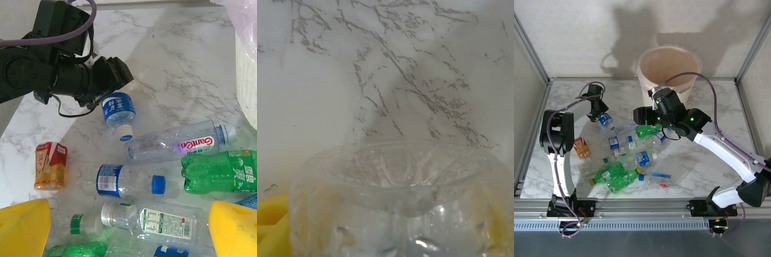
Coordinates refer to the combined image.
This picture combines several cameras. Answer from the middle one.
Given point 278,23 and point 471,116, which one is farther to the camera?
point 471,116

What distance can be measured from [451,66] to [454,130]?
0.030m

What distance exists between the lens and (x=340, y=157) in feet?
0.310

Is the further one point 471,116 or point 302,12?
point 471,116

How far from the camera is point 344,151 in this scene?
0.095 meters

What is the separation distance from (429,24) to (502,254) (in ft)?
0.292

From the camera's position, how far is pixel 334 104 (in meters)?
0.092

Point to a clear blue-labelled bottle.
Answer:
(402, 207)

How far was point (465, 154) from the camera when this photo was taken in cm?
10.6

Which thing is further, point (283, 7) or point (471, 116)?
point (471, 116)

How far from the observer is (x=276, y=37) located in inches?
3.31

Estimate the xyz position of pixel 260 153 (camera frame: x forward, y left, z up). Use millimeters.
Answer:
(89, 48, -10)

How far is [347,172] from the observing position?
0.308 ft

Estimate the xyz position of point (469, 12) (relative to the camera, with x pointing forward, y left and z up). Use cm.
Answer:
(9.7, -3.8, 5.3)

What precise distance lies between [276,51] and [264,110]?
0.075ft

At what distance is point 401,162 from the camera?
10.1 centimetres

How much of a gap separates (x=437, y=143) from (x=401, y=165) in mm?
20

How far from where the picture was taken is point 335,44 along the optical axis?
8.8cm
